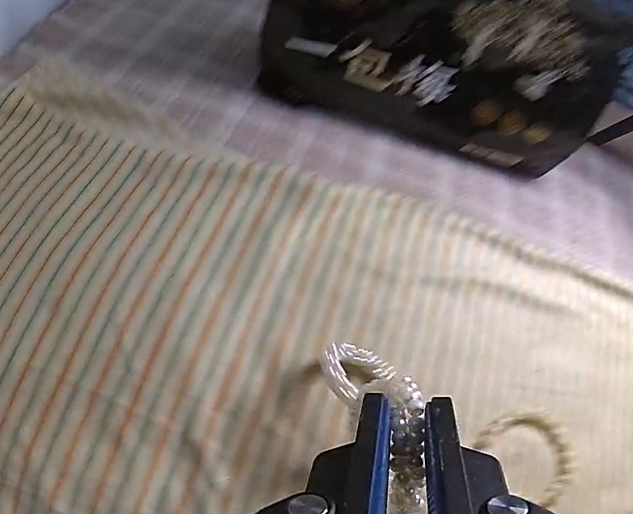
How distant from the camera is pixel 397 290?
27.7cm

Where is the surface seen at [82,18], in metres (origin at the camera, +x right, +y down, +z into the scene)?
(-0.197, -0.192, 0.341)

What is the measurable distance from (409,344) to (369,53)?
183 mm

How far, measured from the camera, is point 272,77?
33.2 cm

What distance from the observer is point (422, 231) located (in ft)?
0.993

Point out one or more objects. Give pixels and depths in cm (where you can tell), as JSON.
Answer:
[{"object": "striped cloth", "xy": [77, 339], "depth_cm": 22.0}, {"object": "white pearl necklace", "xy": [355, 370]}]

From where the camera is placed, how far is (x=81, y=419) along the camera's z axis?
20.3 centimetres

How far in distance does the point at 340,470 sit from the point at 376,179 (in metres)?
0.251

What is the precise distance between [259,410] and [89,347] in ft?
0.288

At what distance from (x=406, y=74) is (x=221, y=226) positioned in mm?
155

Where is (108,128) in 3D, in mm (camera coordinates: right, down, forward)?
(-131, -79, 285)

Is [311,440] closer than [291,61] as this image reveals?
Yes

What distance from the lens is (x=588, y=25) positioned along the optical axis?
25.9 centimetres

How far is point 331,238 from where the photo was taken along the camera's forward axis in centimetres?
28.4

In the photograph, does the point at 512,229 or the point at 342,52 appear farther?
the point at 512,229

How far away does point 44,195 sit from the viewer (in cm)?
25.2

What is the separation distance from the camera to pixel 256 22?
38.3 centimetres
